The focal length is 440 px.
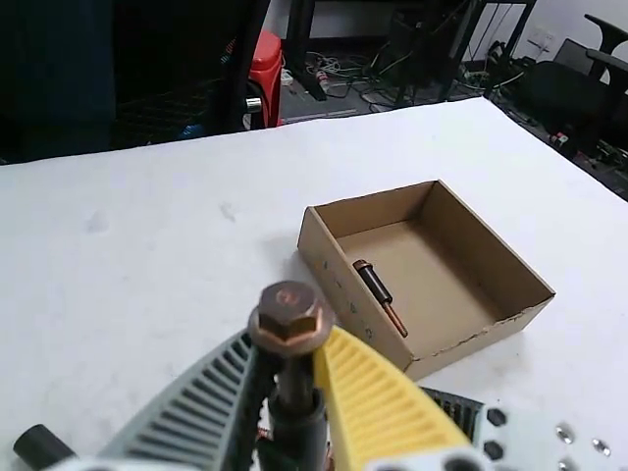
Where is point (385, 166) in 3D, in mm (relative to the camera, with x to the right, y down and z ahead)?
(82, -83, 518)

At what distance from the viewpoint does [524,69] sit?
229.9 centimetres

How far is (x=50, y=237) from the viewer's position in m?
0.360

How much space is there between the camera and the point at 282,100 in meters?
1.998

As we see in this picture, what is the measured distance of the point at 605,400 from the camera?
0.344 metres

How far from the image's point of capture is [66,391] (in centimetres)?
27.9

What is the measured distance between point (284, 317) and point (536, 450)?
0.094 meters

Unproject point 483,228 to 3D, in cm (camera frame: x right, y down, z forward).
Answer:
(14.9, -0.8, 39.3)

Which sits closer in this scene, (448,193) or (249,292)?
(249,292)

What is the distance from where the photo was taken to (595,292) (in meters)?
0.431

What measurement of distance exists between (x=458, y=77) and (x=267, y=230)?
2427mm

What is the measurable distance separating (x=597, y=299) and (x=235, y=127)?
24.42 inches

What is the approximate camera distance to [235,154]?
18.93 inches

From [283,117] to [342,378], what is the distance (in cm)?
188.8

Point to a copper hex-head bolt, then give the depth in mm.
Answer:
[290, 318], 110 mm

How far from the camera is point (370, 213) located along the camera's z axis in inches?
16.24

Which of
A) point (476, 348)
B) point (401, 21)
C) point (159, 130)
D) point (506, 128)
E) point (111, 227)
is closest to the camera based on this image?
point (476, 348)

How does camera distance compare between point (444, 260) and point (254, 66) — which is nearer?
point (444, 260)
